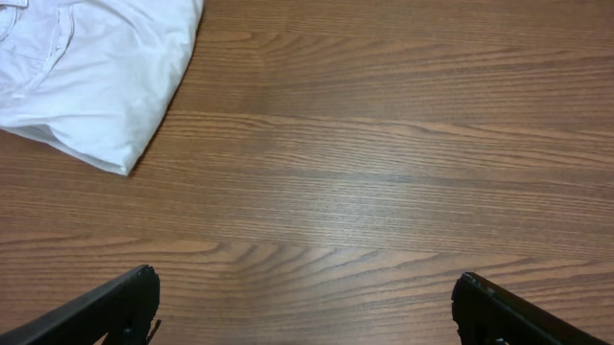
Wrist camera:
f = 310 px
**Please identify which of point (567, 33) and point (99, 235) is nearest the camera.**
Point (99, 235).

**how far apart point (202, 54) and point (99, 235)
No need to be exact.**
26 cm.

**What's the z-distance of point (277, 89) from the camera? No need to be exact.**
40 cm.

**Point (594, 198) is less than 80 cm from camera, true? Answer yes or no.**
Yes.

